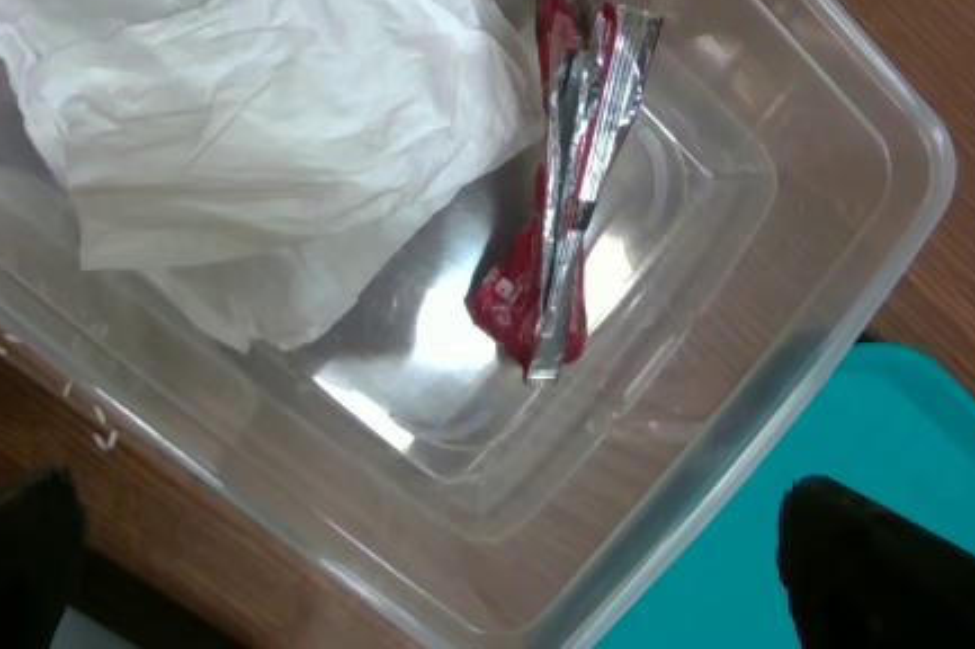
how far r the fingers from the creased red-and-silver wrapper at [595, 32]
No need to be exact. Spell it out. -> Fourteen centimetres.
